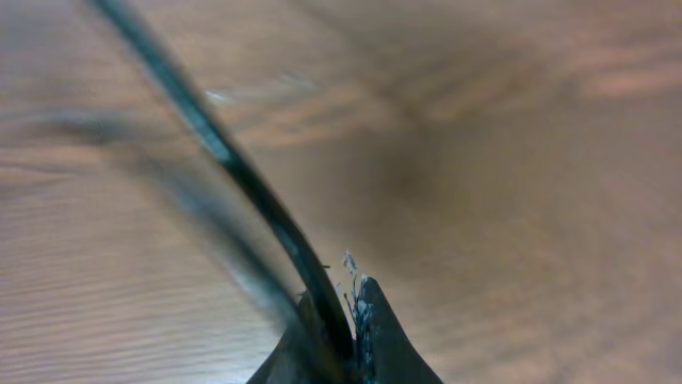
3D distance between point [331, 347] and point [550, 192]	9 inches
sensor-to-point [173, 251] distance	9 inches
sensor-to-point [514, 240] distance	9 inches
